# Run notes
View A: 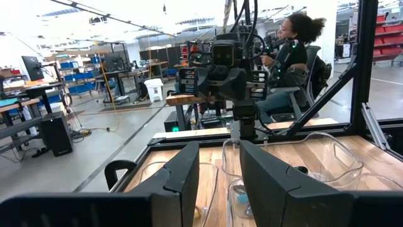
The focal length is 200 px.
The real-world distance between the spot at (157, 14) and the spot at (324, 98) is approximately 5.15 metres.
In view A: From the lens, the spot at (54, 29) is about 4.72 metres away.
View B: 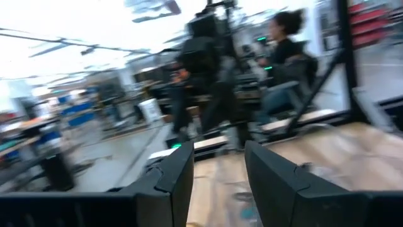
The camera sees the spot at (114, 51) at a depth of 5.03 metres.
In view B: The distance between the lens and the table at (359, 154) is 0.49 metres.
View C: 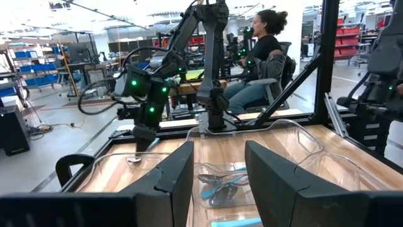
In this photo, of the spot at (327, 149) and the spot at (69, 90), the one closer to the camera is the spot at (327, 149).
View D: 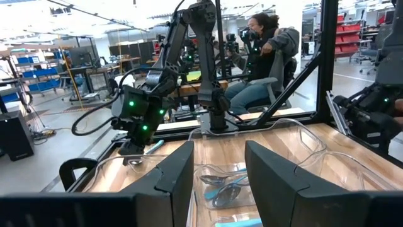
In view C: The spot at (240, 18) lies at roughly 4.76 metres from the camera.
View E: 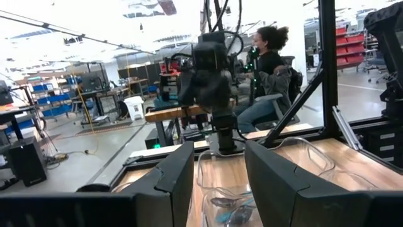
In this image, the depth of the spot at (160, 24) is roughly 5.04 metres.
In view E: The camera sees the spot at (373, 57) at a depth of 4.87 metres.
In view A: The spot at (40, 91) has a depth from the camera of 3.56 metres.
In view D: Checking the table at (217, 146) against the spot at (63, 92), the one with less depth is the table at (217, 146).
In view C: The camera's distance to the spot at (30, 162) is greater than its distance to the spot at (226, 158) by 1.97 metres.
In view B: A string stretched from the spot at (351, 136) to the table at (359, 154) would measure 0.11 metres.
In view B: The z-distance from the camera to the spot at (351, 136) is 0.59 metres.
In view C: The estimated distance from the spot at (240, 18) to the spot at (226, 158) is 4.90 metres.
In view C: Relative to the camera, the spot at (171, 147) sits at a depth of 0.66 metres.
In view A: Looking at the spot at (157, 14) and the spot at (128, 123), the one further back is the spot at (157, 14).
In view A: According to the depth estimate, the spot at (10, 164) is 2.93 metres from the camera.
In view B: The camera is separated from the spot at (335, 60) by 0.62 metres.
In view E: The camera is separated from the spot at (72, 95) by 5.27 metres.
